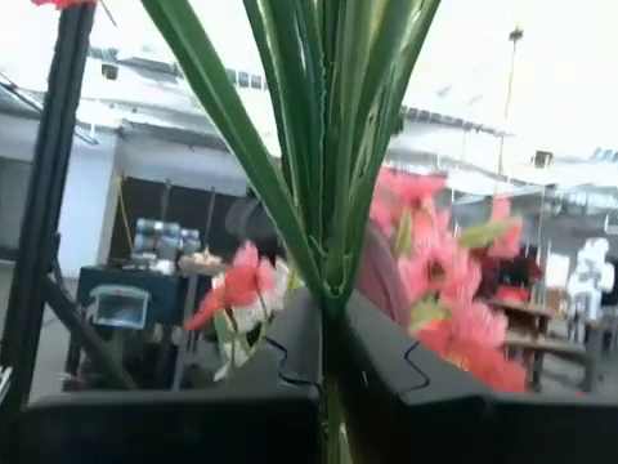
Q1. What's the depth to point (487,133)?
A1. 4.500 m

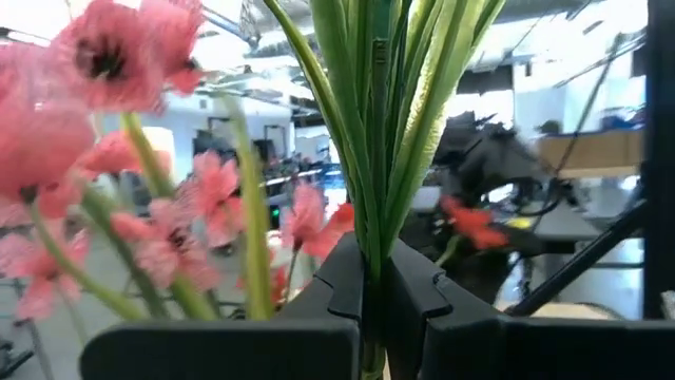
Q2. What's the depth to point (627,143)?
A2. 1.830 m

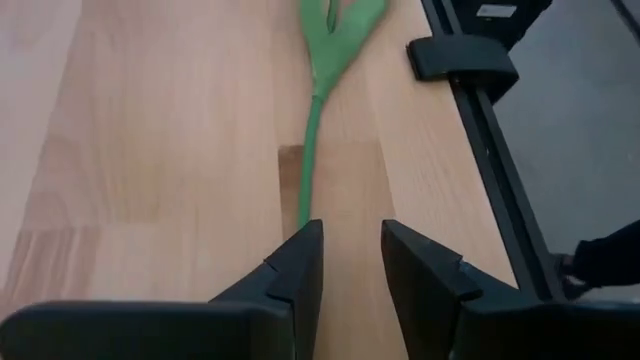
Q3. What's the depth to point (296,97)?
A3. 0.157 m

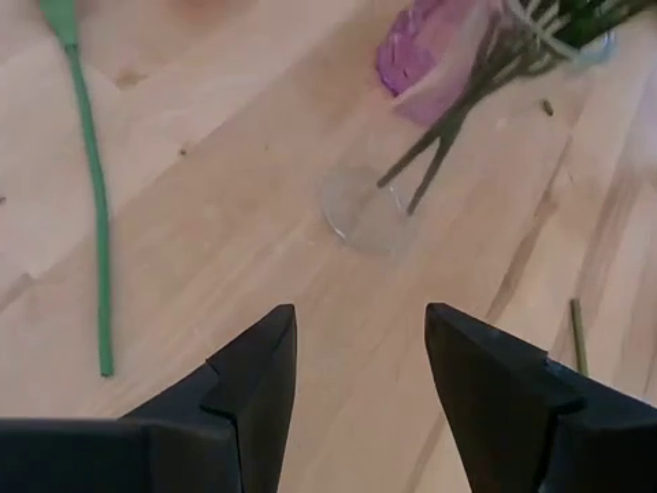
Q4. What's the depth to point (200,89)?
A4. 0.252 m

